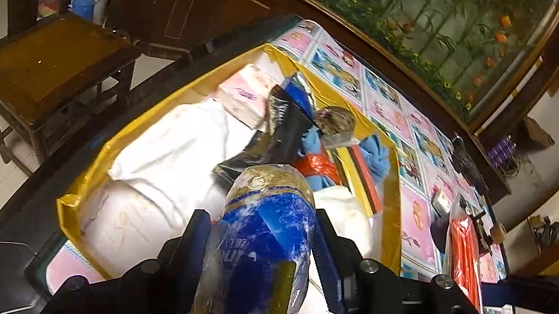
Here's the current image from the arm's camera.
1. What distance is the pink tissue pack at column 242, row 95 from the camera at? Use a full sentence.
Measured from the camera, the pink tissue pack at column 242, row 95 is 25 centimeters away.
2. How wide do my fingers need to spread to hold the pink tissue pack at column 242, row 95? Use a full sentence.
In reality, the pink tissue pack at column 242, row 95 is 5 centimeters wide.
